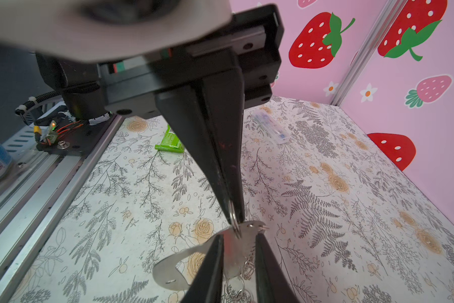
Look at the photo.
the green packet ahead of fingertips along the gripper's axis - 23.8cm
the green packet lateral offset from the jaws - left by 13.0cm
